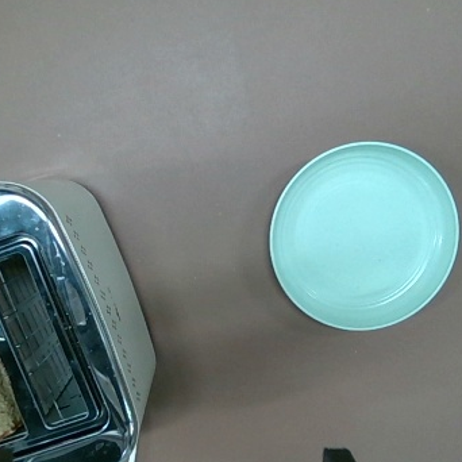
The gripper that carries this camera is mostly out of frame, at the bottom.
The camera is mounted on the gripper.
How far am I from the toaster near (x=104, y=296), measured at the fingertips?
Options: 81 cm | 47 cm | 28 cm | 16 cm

28 cm

